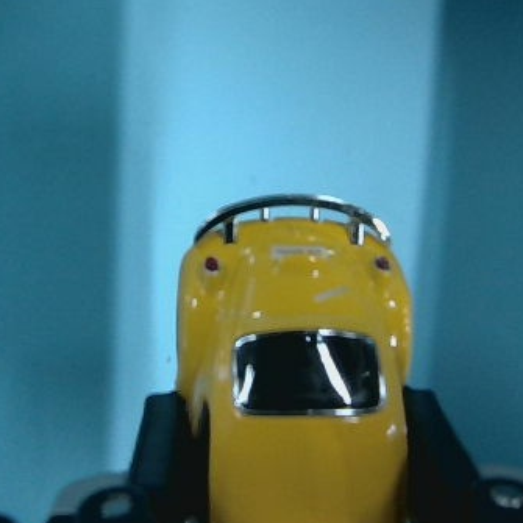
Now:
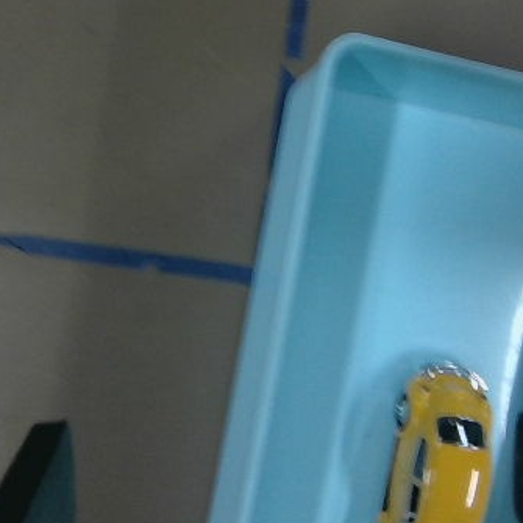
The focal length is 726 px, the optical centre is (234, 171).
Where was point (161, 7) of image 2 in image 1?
out of view
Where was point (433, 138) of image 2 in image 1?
out of view
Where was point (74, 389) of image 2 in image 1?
out of view
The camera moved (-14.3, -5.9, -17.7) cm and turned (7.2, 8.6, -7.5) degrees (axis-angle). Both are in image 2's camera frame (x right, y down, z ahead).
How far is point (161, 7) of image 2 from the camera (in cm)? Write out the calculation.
Same point in image 1: out of view, so can't triangulate
Estimated depth ~ 38.0 cm
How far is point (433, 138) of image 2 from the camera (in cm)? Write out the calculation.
Same point in image 1: out of view, so can't triangulate
Estimated depth ~ 40.3 cm
